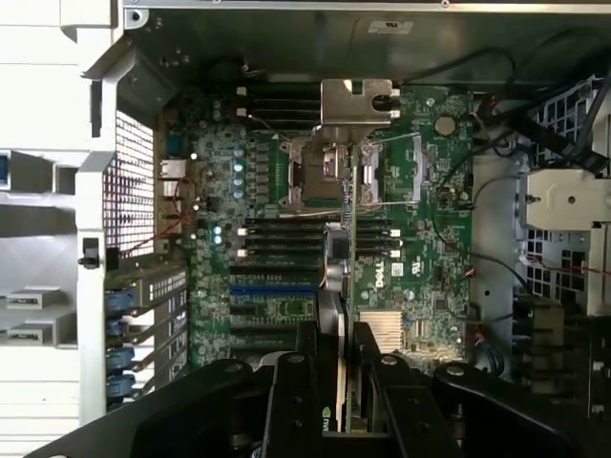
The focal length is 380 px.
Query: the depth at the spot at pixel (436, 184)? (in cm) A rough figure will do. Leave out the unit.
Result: 37
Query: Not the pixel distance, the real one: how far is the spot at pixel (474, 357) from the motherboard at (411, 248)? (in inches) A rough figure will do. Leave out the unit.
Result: 5
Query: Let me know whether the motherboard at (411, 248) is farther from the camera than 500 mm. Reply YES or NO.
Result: NO
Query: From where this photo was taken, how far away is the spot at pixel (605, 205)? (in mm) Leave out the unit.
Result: 290
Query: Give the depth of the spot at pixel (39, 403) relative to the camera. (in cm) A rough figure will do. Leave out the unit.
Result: 40
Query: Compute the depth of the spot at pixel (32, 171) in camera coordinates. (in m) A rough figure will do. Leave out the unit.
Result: 0.38
